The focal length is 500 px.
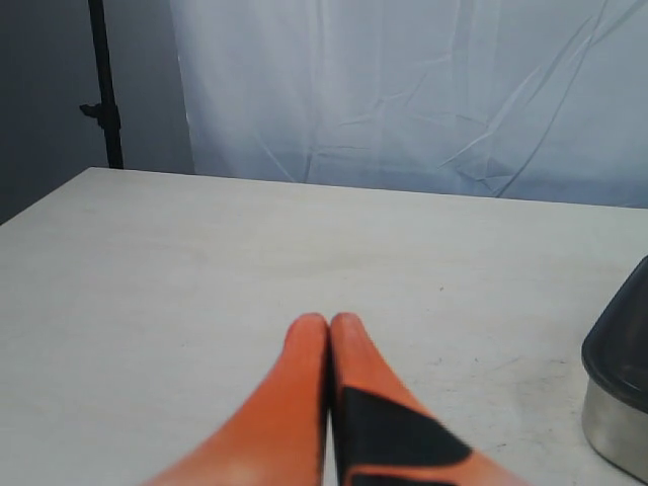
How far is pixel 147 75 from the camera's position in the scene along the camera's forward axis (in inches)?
29.24

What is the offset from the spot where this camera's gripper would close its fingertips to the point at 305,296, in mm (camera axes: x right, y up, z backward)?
(-18, -40, -353)

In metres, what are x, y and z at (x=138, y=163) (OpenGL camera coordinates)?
(-0.302, 0.093, -0.819)

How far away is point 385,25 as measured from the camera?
2.191 feet

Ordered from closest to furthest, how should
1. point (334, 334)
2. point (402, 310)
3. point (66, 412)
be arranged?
point (334, 334) < point (66, 412) < point (402, 310)

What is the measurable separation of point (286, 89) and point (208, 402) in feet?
1.606

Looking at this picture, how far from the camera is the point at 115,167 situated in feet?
2.585

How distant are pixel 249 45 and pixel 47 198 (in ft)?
1.105

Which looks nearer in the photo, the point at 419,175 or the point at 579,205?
the point at 579,205

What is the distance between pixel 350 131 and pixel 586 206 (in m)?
0.342

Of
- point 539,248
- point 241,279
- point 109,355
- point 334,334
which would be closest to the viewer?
point 334,334

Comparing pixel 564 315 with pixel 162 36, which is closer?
pixel 564 315

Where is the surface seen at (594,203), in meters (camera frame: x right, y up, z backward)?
(0.407, 0.026, -0.752)

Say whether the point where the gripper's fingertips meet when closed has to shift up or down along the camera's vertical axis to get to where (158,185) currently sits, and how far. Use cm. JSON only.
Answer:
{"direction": "up", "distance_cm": 8.0}

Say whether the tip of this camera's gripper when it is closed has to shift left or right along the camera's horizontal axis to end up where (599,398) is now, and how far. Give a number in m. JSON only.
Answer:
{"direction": "right", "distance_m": 0.171}

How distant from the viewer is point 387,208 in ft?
2.139

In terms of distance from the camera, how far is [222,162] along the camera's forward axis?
797 mm

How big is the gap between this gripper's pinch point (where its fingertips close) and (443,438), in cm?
5.3

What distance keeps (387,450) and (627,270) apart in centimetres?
56.4

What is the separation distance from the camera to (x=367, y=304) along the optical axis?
1.524 ft

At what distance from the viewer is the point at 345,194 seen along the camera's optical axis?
68.8cm

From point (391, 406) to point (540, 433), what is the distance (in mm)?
321

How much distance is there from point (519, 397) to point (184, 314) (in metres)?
0.281

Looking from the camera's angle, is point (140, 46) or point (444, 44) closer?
point (444, 44)

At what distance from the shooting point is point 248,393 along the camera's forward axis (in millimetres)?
366

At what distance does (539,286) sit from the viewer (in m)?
0.502

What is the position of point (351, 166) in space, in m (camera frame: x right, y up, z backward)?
(0.045, 0.084, -0.772)
